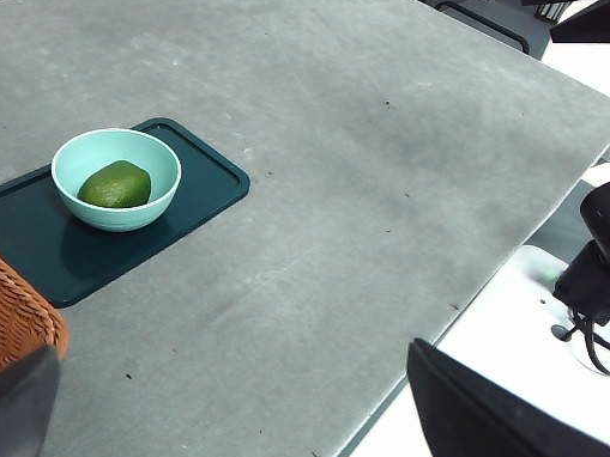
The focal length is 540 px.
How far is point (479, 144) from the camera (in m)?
0.739
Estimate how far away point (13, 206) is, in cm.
53.4
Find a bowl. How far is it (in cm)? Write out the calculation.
Location: (86, 153)
Opposite edges: (54, 180), (179, 180)
Apparent size = 179 - 54 = 125 px
Real size ≈ 11.5 cm
Distance = focal length * real size / apparent size = 540 * 11.5 / 125 = 49.7 cm
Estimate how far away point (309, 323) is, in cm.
49.4
